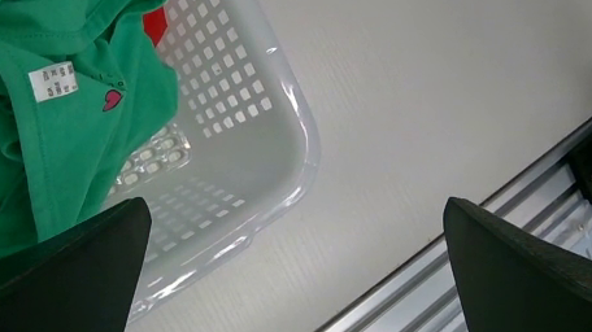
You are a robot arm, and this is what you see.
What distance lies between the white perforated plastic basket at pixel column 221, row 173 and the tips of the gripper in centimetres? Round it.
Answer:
17
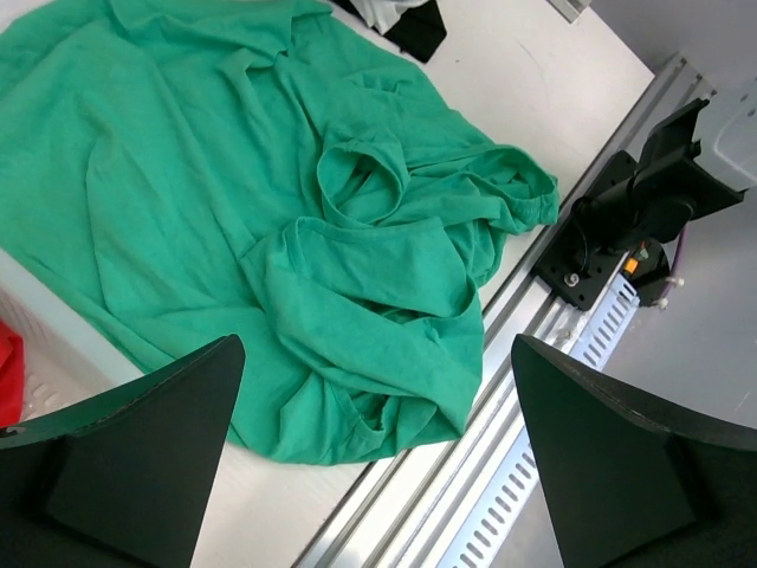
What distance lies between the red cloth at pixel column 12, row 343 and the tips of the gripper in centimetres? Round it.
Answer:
28
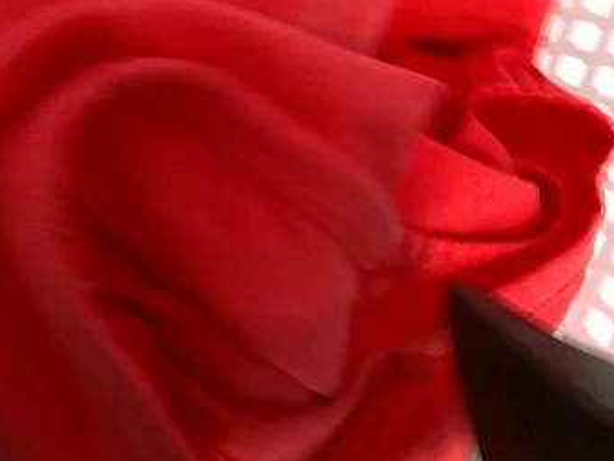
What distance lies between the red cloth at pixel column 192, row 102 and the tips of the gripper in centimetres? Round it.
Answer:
5
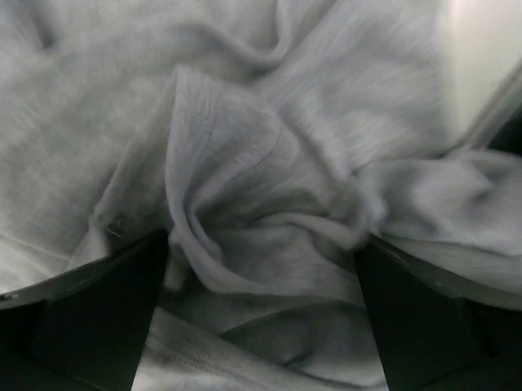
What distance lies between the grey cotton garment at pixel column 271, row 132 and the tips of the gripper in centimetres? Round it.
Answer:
6
